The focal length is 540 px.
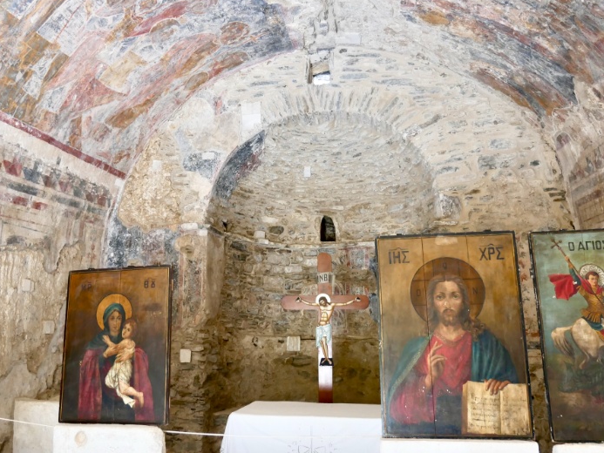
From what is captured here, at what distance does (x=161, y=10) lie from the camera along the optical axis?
5.05 metres

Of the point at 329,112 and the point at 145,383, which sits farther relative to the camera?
the point at 329,112

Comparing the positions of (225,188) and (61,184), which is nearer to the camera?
(61,184)

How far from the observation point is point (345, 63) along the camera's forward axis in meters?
6.39

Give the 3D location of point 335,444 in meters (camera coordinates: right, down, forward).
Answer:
(0.28, 1.82, 4.54)

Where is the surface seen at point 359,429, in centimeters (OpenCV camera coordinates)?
(47, 167, 450)

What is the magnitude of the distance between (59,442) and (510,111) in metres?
5.55

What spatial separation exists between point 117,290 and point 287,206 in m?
3.51

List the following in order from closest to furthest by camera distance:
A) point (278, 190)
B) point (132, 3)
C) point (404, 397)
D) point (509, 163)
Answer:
point (404, 397)
point (132, 3)
point (509, 163)
point (278, 190)

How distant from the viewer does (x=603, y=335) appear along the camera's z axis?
366 cm

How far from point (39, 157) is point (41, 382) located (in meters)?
2.23

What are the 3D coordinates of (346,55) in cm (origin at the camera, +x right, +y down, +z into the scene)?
(51, -199, 635)

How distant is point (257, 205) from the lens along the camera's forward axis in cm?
739

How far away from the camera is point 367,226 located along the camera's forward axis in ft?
24.5

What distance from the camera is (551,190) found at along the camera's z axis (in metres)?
6.04

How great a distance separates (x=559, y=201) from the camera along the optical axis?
19.7 ft

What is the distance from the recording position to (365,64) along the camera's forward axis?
20.9ft

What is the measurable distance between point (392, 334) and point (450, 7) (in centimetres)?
315

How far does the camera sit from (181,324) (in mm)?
6232

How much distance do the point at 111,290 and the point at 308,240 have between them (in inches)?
141

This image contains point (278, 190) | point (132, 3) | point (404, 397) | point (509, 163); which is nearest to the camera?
point (404, 397)

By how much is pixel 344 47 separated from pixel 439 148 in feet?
5.25

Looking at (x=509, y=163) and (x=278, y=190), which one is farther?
(x=278, y=190)
